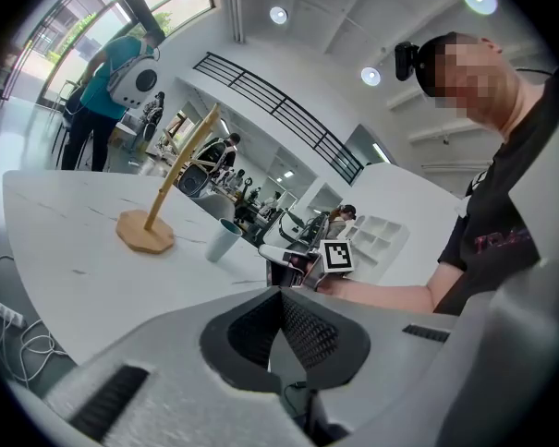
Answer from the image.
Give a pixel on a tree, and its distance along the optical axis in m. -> 161,195, 0.3 meters
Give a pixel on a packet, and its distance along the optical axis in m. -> I don't see the packet anywhere in the frame.
